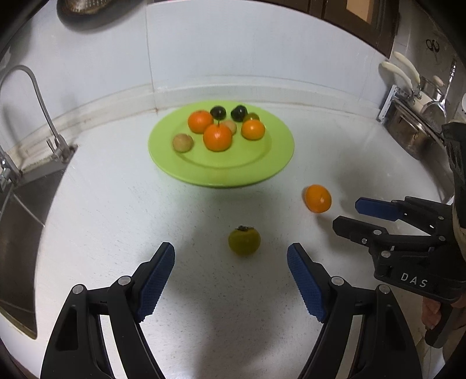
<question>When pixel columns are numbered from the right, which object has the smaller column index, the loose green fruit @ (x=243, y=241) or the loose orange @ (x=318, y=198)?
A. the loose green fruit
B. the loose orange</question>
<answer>B</answer>
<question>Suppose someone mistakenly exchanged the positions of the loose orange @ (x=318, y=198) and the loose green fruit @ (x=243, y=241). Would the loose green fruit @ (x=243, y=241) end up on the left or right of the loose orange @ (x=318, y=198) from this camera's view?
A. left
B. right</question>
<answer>B</answer>
